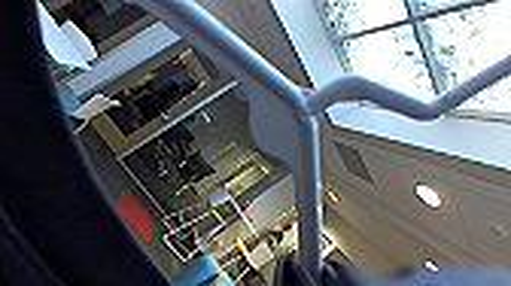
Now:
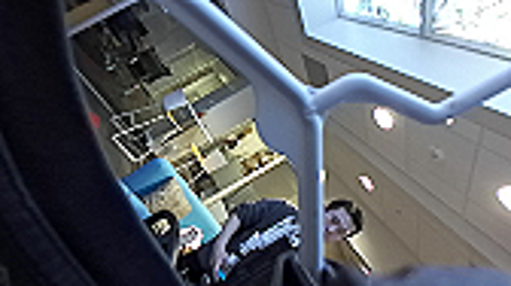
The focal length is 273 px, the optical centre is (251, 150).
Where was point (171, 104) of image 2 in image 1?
[216, 201]
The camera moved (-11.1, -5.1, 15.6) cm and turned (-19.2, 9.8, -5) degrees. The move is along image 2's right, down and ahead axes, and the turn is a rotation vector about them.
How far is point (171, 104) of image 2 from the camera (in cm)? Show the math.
Match in image 1: (216, 201)
Lens distortion: small
Without the rotation = (216, 201) rotated by (19.2, -9.8, 5) degrees = (166, 103)
Parallax in x = 166 - 171 = -5 px, too small to triangulate
Depth by eye ≈ 348.7 cm
